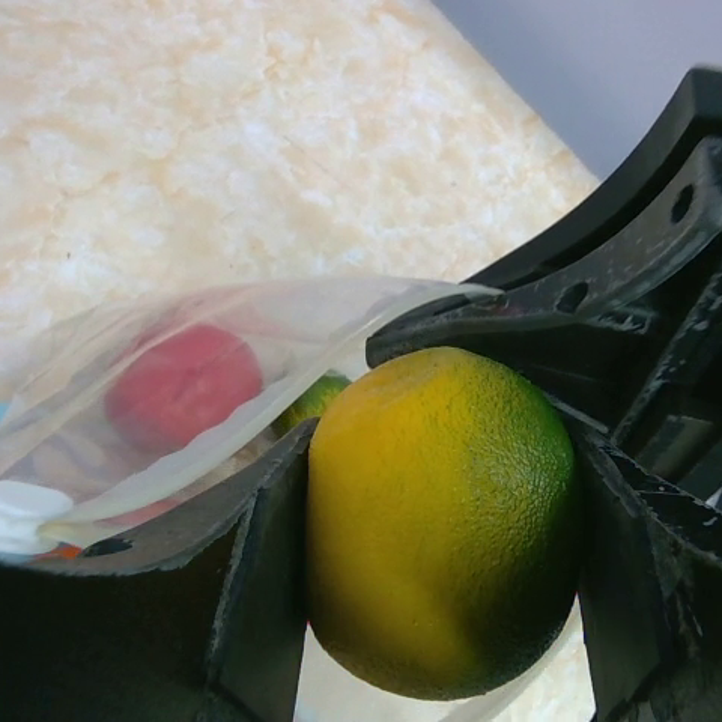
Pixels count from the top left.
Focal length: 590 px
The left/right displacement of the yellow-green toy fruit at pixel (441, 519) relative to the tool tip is 0.1 centimeters left.
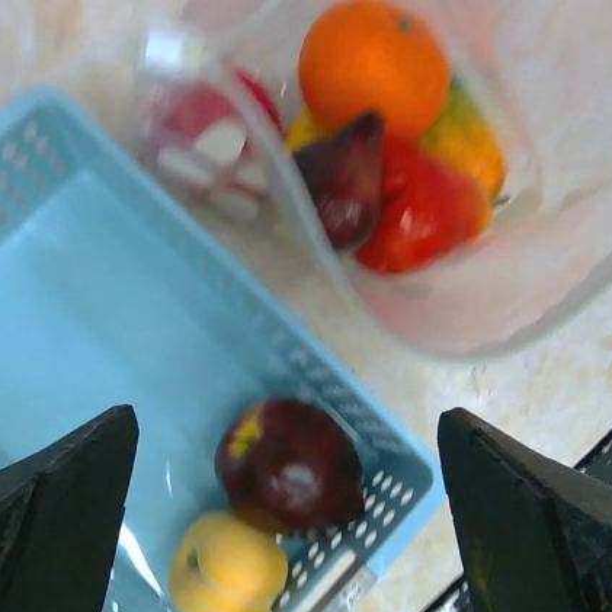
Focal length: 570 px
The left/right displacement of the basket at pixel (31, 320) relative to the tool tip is 16.1 centimeters left.
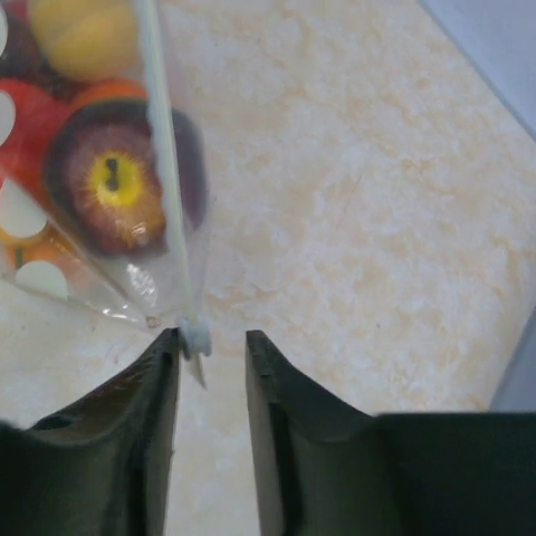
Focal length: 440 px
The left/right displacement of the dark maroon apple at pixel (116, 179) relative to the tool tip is 3.7 centimeters left.
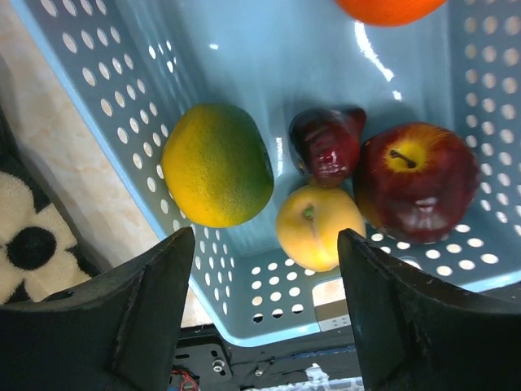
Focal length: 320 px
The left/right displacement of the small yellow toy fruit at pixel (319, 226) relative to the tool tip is 3.4 centimeters right.
